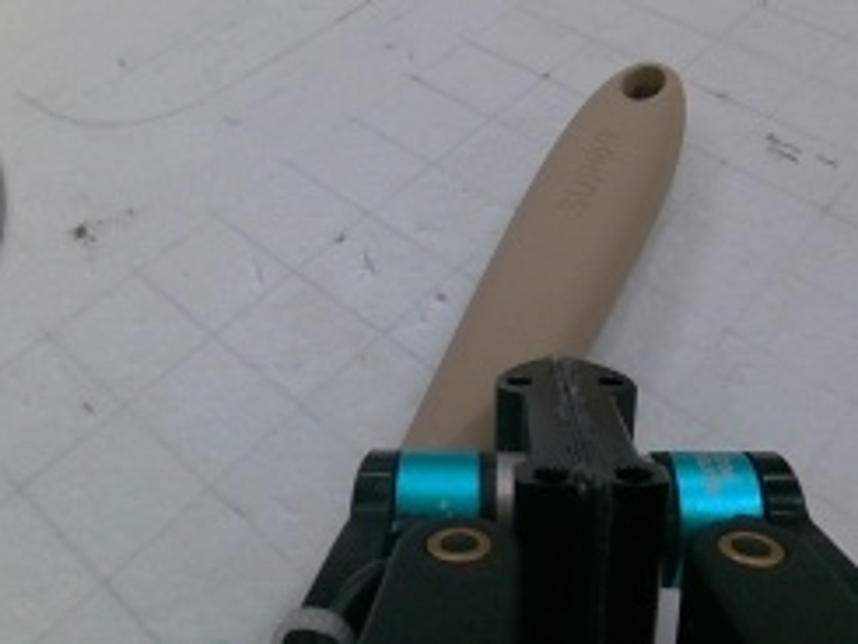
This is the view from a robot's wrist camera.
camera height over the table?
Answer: 0.107 metres.
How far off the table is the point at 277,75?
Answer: 0.000 metres.
